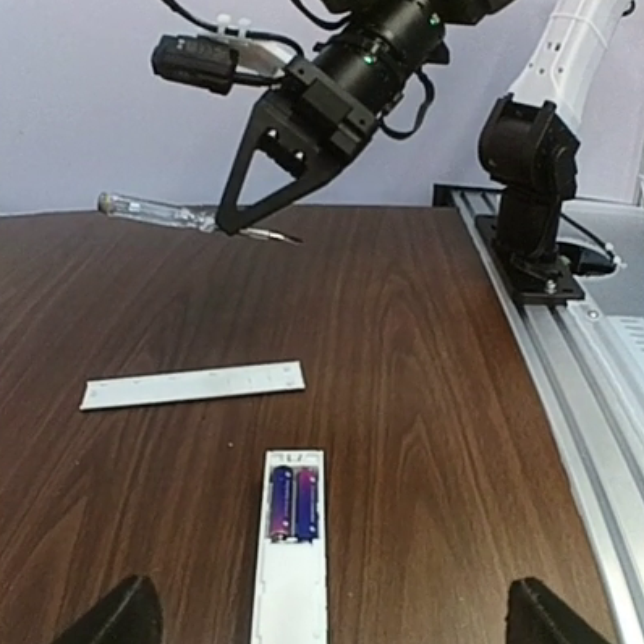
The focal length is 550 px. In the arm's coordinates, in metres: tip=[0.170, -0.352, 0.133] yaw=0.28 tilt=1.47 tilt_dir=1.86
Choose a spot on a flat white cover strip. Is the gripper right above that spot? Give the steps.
Flat white cover strip: at (193, 385)
Spot straight below the gripper: below the picture
Offset right in the picture: about -0.096 m
Offset up in the picture: about 0.234 m
Picture right, in the arm's axes = (cos(yaw), sin(yaw)) = (cos(0.28), sin(0.28)) = (0.961, 0.276)
Picture up, in the arm's axes = (-sin(yaw), cos(yaw)) = (-0.276, 0.961)
Move = offset right * picture right + offset up * picture up = -0.096 * (0.961, 0.276) + 0.234 * (-0.276, 0.961) = (-0.157, 0.198) m
Goal = tip + move = (0.170, -0.352) + (-0.157, 0.198) = (0.013, -0.154) m
Distance to move = sqrt((-0.157)^2 + 0.198^2) = 0.253 m
Lined up (within 0.02 m)? 0.253 >= 0.02, so no
